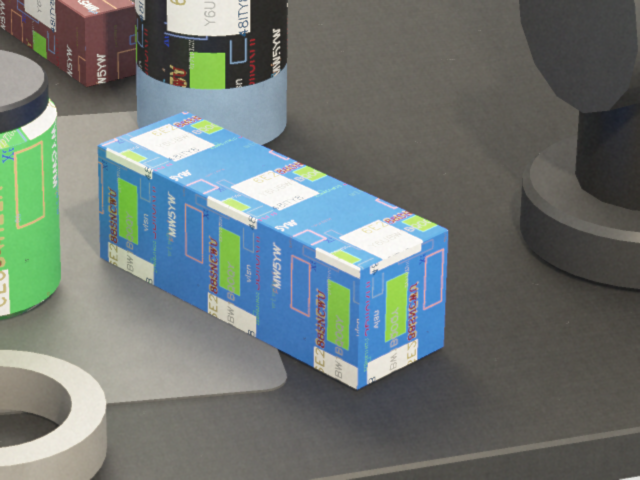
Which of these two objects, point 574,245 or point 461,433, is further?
point 574,245

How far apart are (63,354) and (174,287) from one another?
82 mm

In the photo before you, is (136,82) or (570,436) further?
(136,82)

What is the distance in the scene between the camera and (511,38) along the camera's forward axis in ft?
5.887

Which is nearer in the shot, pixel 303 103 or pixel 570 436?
pixel 570 436

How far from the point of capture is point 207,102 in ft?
5.317

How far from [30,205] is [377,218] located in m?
0.175

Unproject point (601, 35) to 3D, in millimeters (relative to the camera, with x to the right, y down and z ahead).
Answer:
(143, -104, 1445)

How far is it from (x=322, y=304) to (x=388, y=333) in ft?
0.118

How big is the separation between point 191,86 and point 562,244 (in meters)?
0.249

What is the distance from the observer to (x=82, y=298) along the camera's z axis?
4.845 feet

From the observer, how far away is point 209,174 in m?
1.456

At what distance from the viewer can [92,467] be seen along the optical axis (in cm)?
132.0

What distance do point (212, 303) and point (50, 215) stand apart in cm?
9.4

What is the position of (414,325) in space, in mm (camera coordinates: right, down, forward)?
(47, 43, 1412)

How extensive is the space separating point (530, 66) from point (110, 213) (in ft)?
1.199

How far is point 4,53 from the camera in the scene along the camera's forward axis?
1.460 metres

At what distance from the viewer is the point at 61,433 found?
1.310m

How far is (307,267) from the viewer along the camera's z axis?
1.394 m

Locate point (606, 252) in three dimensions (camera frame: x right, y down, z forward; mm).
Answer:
(150, 7, 1487)

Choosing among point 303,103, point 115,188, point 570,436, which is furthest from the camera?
point 303,103

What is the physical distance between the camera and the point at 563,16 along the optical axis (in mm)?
1471

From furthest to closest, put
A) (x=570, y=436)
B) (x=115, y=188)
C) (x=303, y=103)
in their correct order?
(x=303, y=103), (x=115, y=188), (x=570, y=436)
